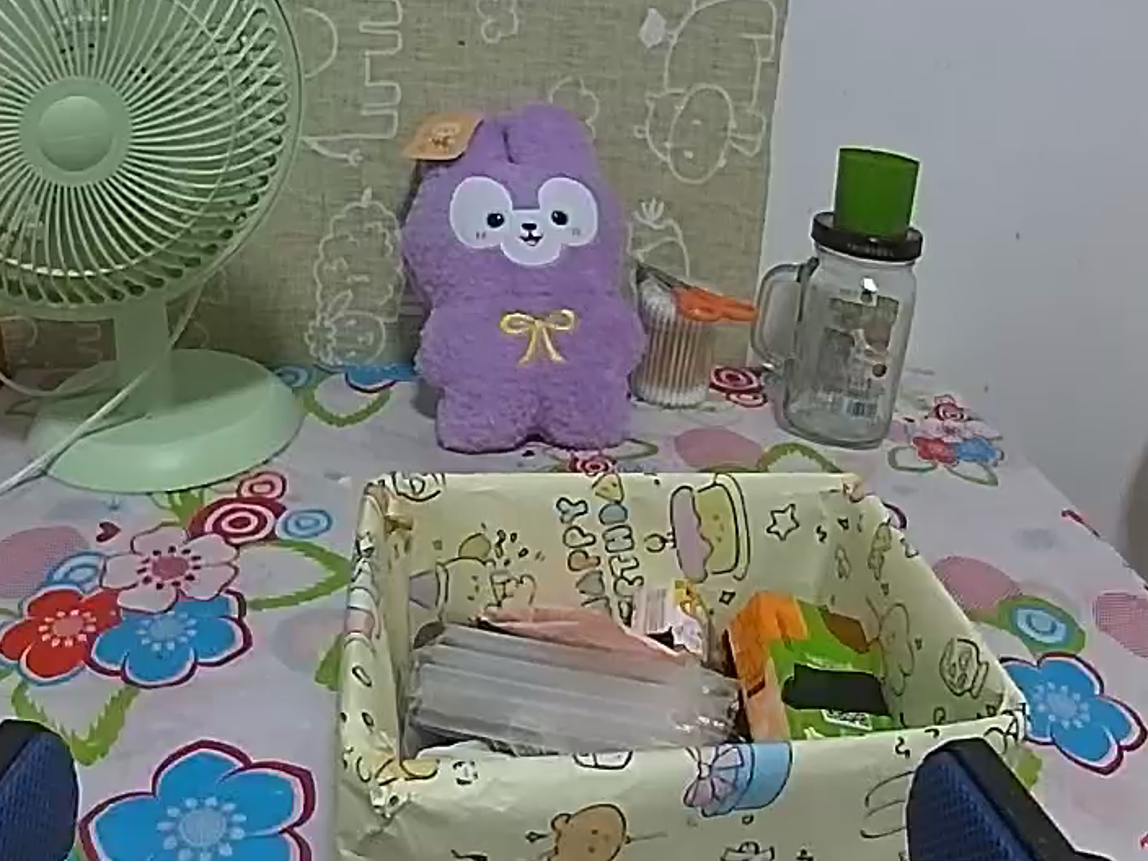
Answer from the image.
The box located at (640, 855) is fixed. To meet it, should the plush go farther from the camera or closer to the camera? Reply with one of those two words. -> closer
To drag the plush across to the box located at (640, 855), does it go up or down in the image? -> down
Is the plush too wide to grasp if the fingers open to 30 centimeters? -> no
